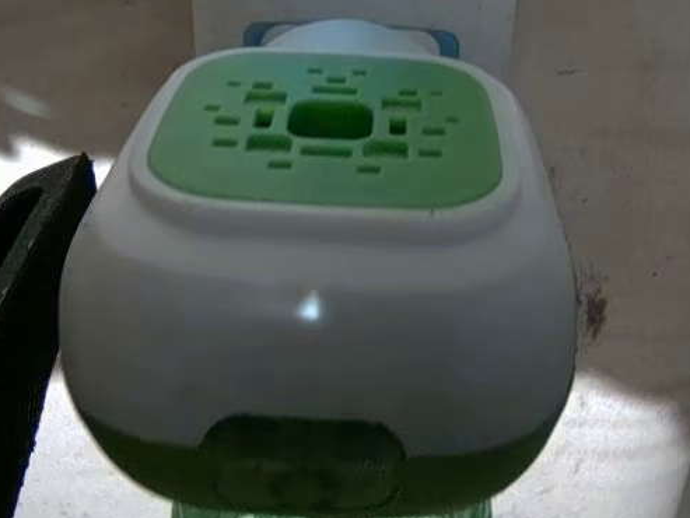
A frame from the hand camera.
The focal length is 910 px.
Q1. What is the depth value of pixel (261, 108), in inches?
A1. approx. 3.7 inches

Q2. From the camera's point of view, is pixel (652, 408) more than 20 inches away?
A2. no

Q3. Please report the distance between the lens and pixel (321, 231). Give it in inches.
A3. approx. 3.2 inches

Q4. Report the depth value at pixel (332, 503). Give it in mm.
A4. approx. 84 millimetres

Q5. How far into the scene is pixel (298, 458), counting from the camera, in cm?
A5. approx. 8.0 centimetres

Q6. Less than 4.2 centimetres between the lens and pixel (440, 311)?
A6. no

